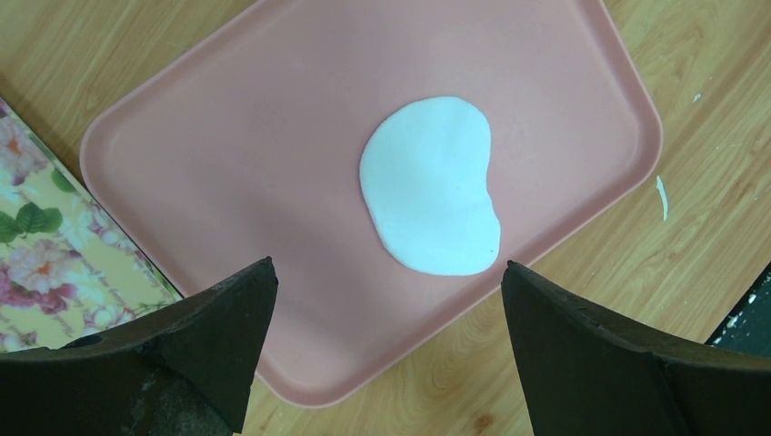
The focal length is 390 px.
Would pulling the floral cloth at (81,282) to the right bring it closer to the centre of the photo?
yes
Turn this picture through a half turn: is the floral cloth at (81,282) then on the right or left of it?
right
